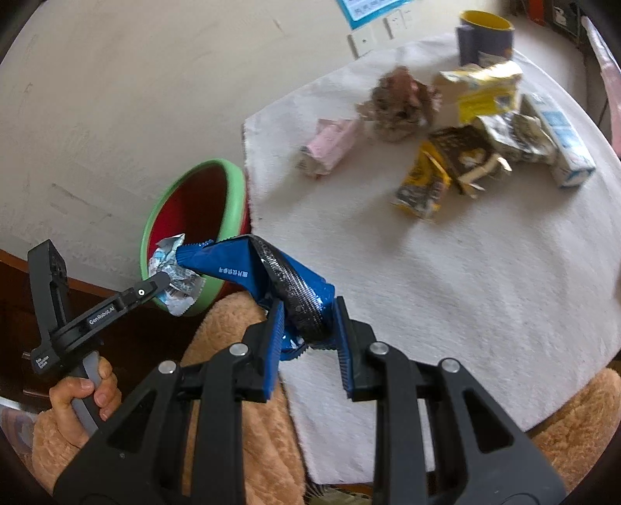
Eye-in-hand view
Q: Which is nearer to the camera, would you say: the table seen at column 446, row 271 or the pink carton seen at column 333, row 144?
A: the table
Q: Please tell me whether the dark blue wrapper seen at column 240, row 268 or the point at column 400, row 133 is farther from the camera.
A: the point at column 400, row 133
Q: Guess how far the crumpled paper ball seen at column 399, row 104 is from the lens. I need it in inches.
A: 7.6 in
